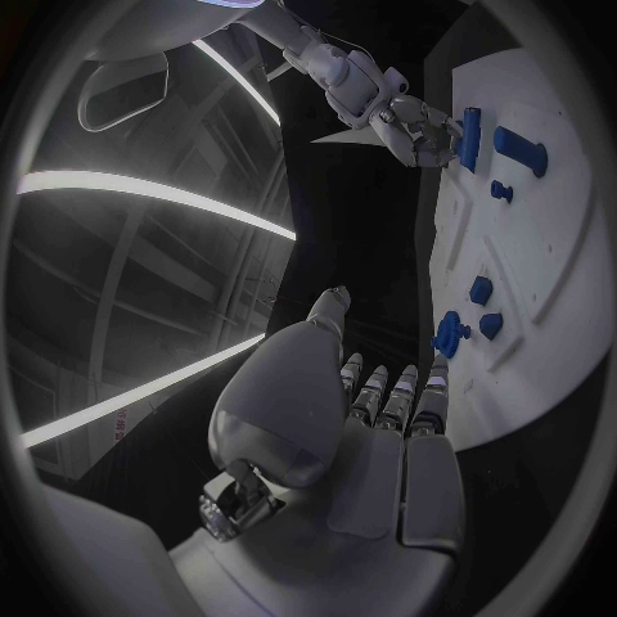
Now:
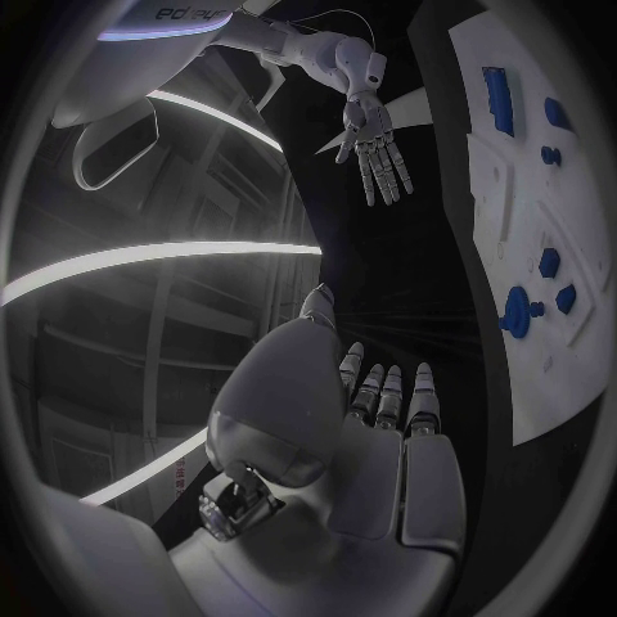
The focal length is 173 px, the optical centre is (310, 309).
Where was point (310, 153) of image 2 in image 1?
[306, 140]
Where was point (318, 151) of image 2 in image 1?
[314, 140]
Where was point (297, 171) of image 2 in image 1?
[290, 153]
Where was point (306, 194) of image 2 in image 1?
[293, 178]
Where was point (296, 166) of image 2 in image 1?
[290, 147]
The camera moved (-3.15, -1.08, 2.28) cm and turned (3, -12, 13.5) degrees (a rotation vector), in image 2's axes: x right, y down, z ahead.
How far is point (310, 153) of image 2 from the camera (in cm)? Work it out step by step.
Match in image 1: (306, 140)
Lens distortion: too large to triangulate
Estimated depth: about 130.6 cm
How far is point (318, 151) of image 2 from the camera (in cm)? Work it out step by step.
Match in image 1: (314, 140)
Lens distortion: too large to triangulate
Estimated depth: about 125.8 cm
